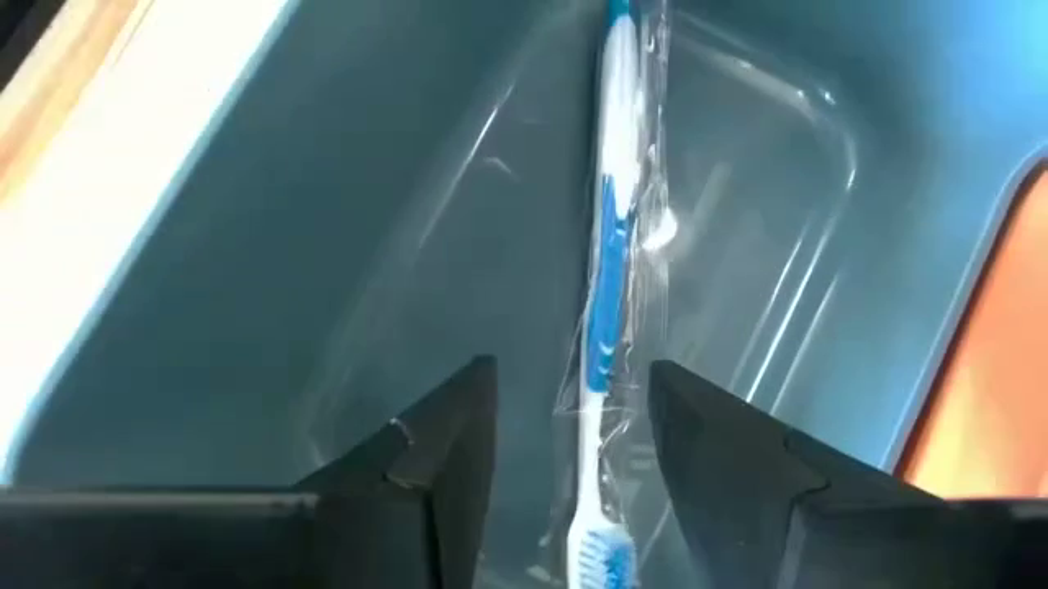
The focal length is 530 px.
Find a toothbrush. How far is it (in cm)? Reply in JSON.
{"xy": [601, 555], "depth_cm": 14.1}
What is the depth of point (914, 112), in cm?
14.3
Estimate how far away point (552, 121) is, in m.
0.165
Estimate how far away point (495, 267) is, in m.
0.160
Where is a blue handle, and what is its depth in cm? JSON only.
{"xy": [613, 247], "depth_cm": 14.7}
